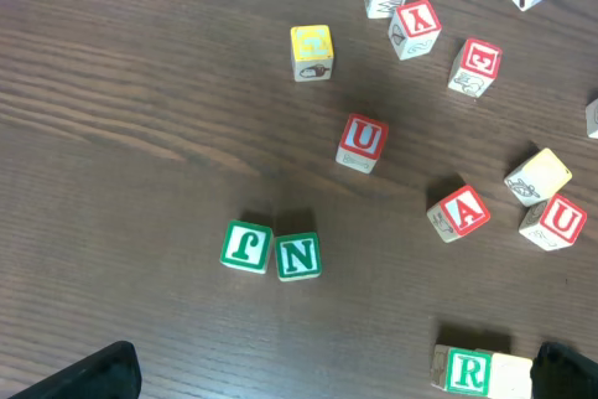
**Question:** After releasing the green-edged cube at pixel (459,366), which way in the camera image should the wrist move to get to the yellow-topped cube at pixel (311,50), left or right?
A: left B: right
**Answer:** A

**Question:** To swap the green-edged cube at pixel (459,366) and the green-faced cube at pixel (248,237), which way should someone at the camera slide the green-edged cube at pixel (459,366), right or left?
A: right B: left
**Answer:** B

